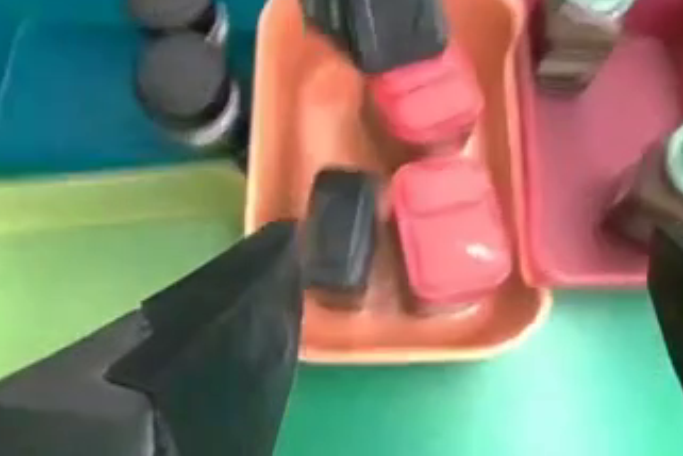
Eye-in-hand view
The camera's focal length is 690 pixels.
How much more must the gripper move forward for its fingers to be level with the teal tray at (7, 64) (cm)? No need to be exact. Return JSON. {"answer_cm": 33}
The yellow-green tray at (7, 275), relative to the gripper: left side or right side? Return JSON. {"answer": "left"}
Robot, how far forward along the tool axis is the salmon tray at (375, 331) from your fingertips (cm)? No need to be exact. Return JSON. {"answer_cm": 19}
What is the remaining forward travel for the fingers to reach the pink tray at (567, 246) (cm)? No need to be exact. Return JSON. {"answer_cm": 27}
